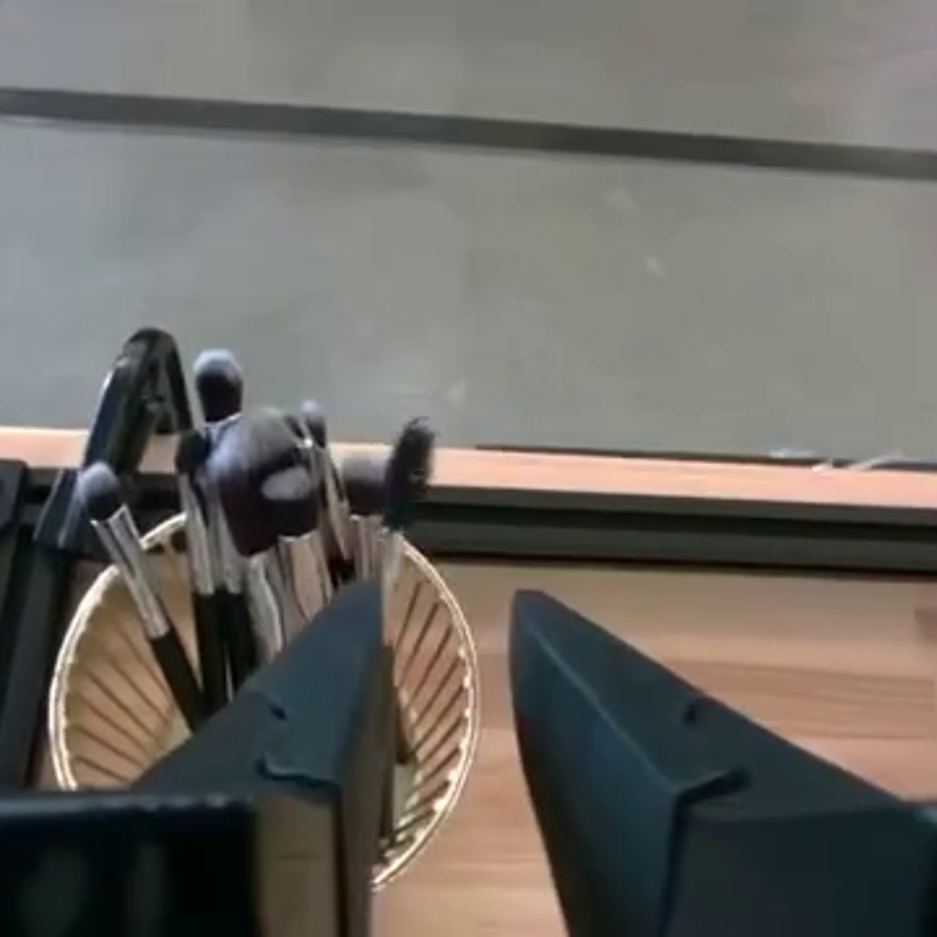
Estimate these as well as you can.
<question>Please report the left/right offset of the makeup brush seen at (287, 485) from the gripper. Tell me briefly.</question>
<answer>Estimate: 0.026 m to the left.</answer>
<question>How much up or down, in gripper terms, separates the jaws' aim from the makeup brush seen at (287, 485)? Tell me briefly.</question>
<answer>Just 0.004 m up.</answer>
